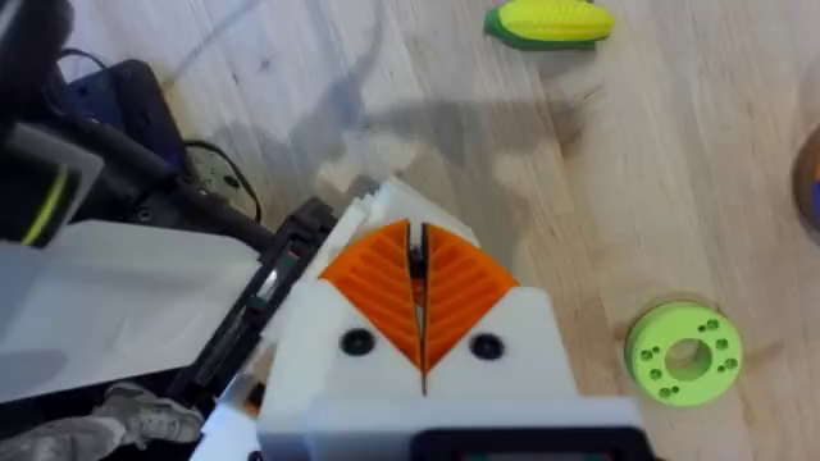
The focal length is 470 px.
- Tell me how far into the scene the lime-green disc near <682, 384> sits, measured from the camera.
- 38.7 cm
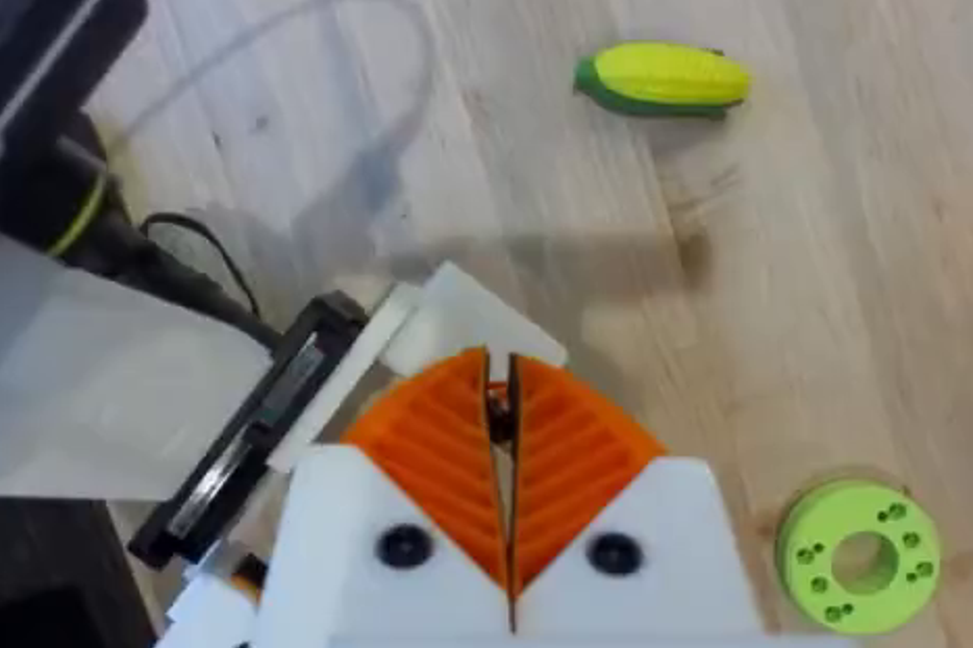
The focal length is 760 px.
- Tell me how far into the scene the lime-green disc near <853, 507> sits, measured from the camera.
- 42.6 cm
